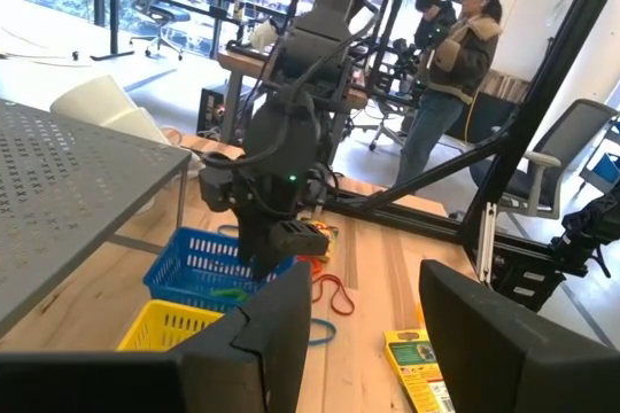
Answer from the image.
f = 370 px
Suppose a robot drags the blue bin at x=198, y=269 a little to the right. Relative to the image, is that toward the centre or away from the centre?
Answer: toward the centre
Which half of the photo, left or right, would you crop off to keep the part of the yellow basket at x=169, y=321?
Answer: right
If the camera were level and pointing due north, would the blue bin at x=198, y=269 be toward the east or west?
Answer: west
